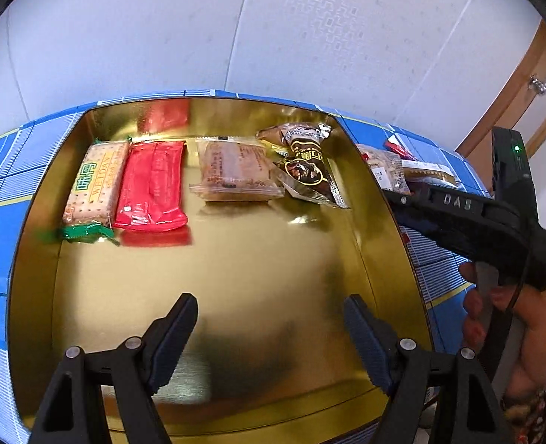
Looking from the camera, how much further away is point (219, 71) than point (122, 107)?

Approx. 0.122 meters

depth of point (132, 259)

Approx. 0.153 meters

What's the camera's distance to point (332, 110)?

Approx. 0.357 meters

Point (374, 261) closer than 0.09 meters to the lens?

No

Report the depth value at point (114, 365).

Approx. 0.053 meters

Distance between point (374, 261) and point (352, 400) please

Approx. 0.120 meters

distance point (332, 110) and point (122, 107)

Approx. 0.322 meters

